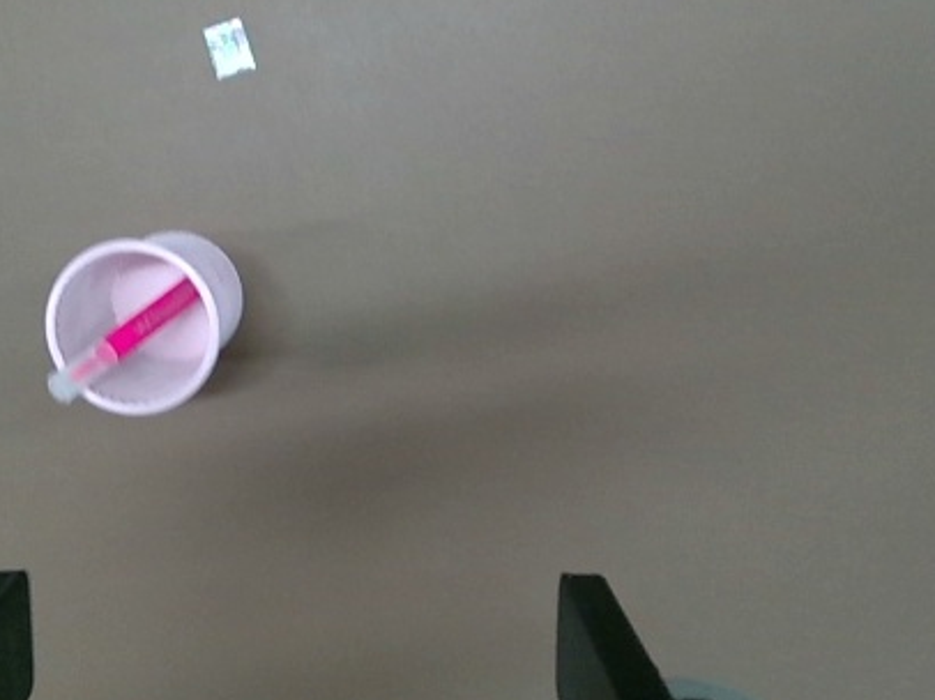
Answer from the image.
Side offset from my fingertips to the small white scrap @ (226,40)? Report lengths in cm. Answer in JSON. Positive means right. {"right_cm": -7}
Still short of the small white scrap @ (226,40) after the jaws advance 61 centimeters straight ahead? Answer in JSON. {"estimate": false}
